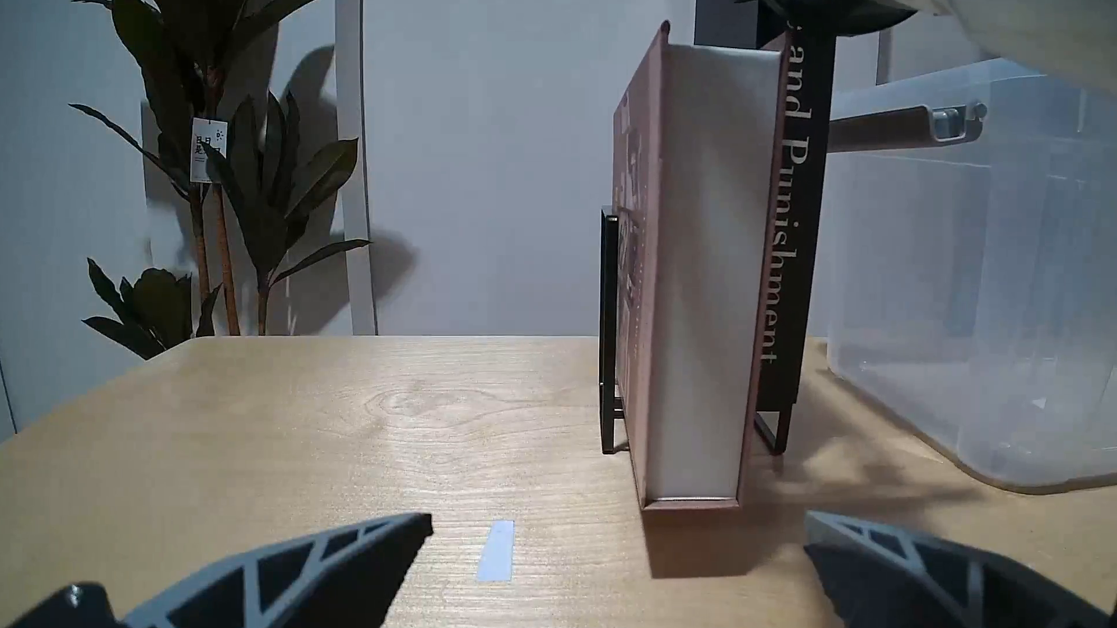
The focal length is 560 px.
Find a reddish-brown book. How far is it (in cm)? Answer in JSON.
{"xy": [700, 108], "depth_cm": 17.7}
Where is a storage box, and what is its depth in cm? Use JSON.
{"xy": [1077, 292], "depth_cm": 25.3}
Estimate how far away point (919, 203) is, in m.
0.337
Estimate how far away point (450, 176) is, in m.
1.441
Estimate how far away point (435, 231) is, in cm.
147.7
